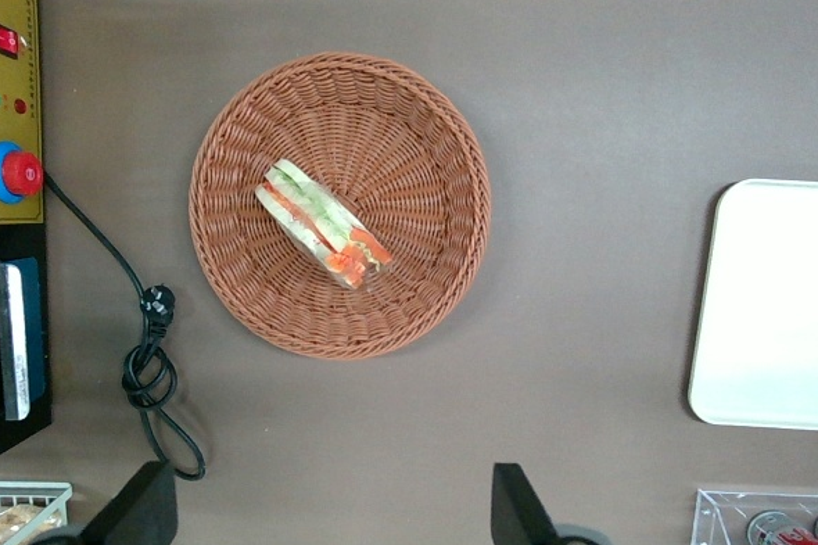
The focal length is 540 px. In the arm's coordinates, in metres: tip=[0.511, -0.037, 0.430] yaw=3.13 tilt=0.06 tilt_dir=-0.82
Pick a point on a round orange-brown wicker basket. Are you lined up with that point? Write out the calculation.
Round orange-brown wicker basket: pixel (402, 126)
Spot straight below the gripper: (381, 301)
Gap right in the picture ≈ 0.023 m
Gap up in the picture ≈ 0.178 m
Picture right, in the arm's axes = (cos(yaw), sin(yaw)) = (cos(3.13), sin(3.13)) = (-1.000, 0.012)
Picture up, in the arm's axes = (-sin(yaw), cos(yaw)) = (-0.012, -1.000)
Move = gap right × picture right + gap up × picture up = 0.023 × (-1.000, 0.012) + 0.178 × (-0.012, -1.000) = (-0.025, -0.178) m
Goal = tip + move = (0.511, -0.037) + (-0.025, -0.178) = (0.486, -0.215) m
Distance to move = √((-0.025)² + (-0.178)²) = 0.180 m
Lined up (within 0.02 m)? 0.180 ≥ 0.02, so no
